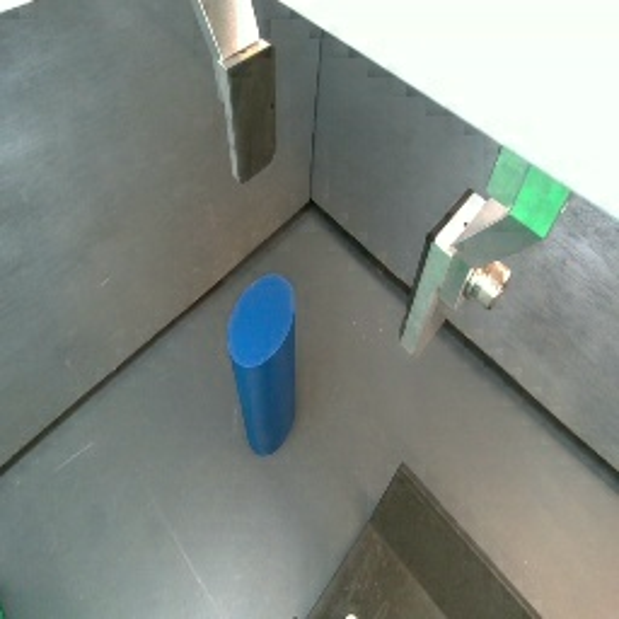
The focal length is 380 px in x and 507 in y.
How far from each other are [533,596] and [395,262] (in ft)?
0.718

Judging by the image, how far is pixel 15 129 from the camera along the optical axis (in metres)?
0.274

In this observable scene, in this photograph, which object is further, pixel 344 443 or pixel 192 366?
pixel 192 366

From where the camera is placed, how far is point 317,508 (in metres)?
0.272

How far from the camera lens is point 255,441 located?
0.900 feet

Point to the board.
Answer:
(525, 197)

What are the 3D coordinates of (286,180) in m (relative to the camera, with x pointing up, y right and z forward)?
(0.102, -0.016, 0.389)

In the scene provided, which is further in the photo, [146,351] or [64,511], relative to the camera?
[146,351]

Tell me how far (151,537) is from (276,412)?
0.369ft

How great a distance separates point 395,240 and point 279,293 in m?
0.169

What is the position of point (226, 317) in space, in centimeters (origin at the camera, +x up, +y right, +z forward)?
(-0.4, -7.0, 35.0)

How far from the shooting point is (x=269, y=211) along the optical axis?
38.4cm

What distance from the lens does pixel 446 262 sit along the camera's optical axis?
0.107 metres

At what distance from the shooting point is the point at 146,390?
31.5 centimetres

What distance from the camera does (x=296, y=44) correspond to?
0.359 meters

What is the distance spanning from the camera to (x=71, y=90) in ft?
0.955

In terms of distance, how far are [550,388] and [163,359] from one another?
0.318 metres

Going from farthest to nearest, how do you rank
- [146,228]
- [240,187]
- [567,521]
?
[240,187] → [146,228] → [567,521]
